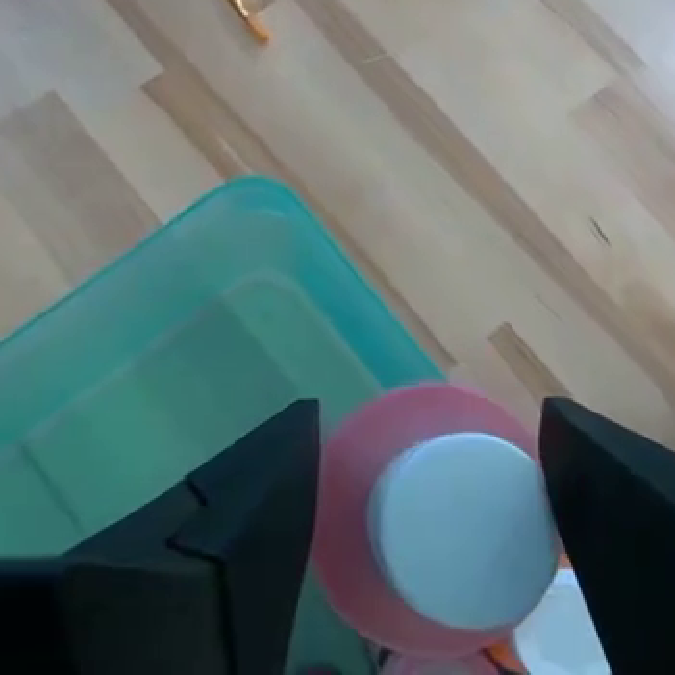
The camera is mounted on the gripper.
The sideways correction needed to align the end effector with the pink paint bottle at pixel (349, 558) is 1.7 centimetres to the left.
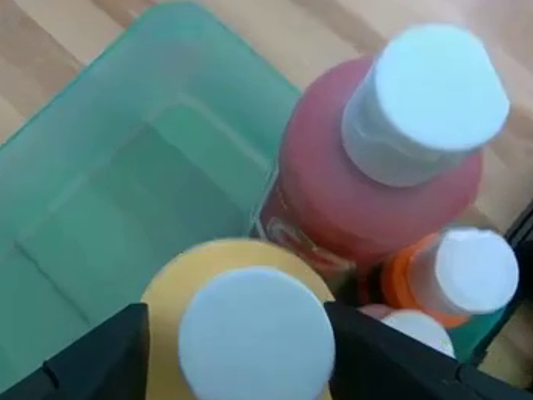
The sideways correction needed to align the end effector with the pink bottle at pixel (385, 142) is 2.7 centimetres to the right.
